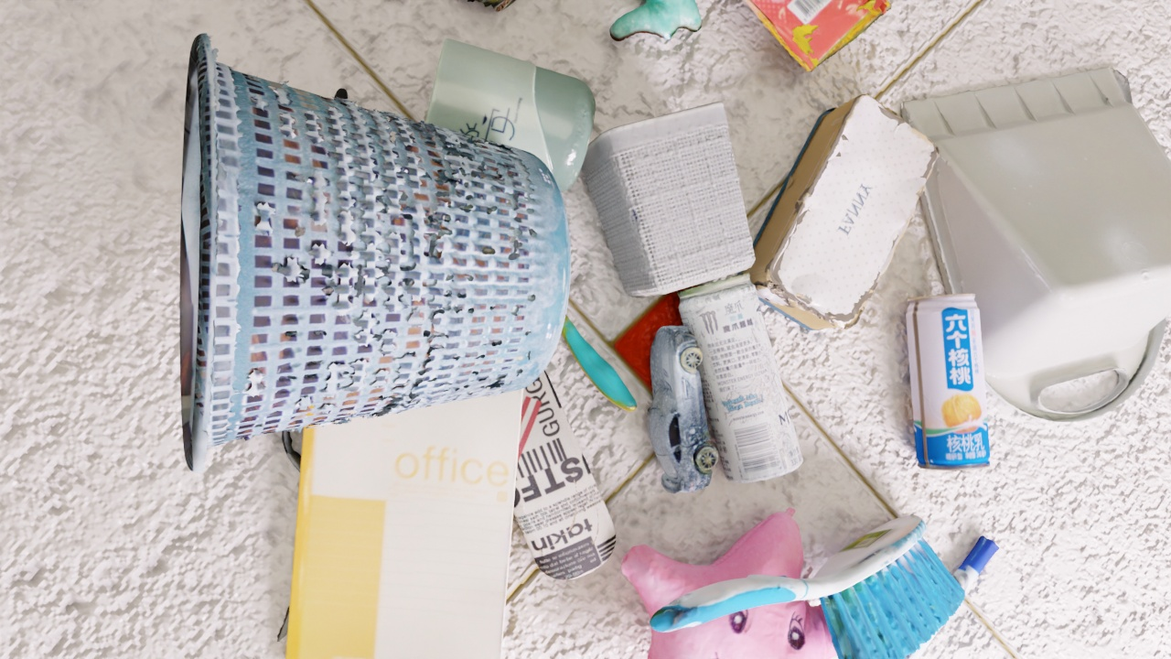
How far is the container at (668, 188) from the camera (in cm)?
59.5
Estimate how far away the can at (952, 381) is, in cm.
65.5
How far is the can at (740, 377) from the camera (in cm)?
61.5
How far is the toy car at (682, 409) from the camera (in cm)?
60.5
